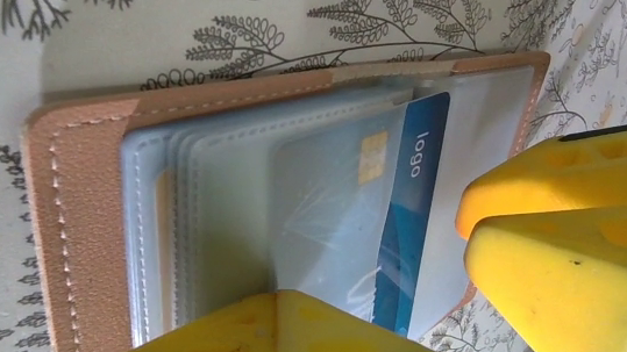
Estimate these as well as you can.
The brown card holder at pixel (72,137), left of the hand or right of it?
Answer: Left.
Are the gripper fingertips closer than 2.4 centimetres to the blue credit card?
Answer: No.
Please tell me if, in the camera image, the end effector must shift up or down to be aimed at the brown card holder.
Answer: Up.
